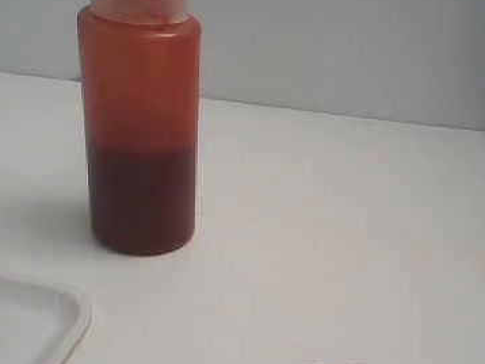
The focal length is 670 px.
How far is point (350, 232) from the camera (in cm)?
52.4
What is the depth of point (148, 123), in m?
0.385
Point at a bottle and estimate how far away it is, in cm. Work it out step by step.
Location: (138, 30)
Edge pixels: (84, 112), (197, 112)
Size in pixels = 197 - 84 = 113 px
Real size: about 6.6 cm
Depth = focal length * real size / size in pixels = 670 * 6.6 / 113 = 39.1 cm
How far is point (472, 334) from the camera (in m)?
0.438
